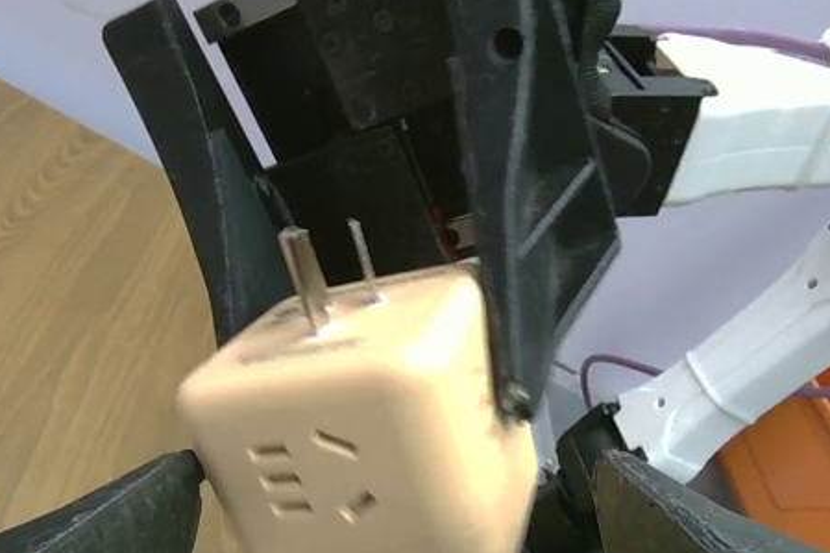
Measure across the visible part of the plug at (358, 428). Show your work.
Physical size: about 6.0 cm
Opposite edges: (209, 480), (492, 382)
Size in the image = sqrt((492 - 209)^2 + (480 - 382)^2) = 299 px
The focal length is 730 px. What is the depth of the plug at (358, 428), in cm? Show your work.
Distance = focal length * physical size / size in the image = 730 * 6.0 / 299 = 14.6 cm
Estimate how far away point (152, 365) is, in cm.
50.8
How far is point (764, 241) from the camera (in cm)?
73.6
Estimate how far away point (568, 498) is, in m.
0.54
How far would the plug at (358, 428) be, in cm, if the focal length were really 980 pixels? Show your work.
Distance = focal length * physical size / size in the image = 980 * 6.0 / 299 = 19.7 cm
